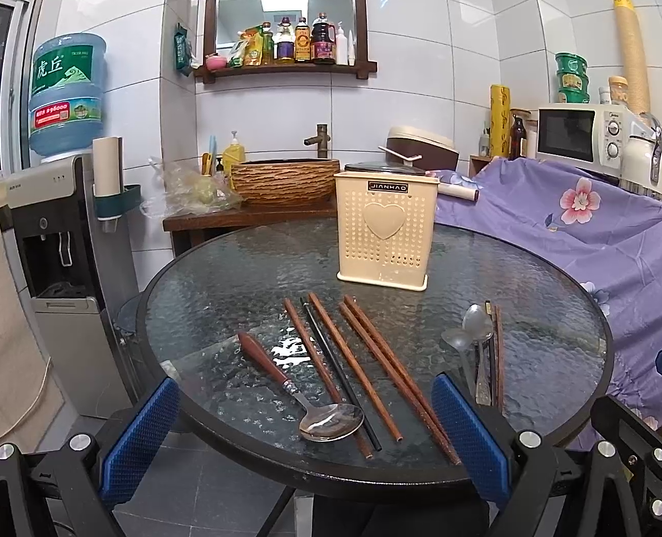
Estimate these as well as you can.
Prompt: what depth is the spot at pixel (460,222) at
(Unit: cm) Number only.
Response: 93.5

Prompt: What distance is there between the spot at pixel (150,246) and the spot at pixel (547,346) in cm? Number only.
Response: 113.5

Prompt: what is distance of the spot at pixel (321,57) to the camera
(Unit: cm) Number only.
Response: 105.9

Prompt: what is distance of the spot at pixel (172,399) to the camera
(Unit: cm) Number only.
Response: 9.4

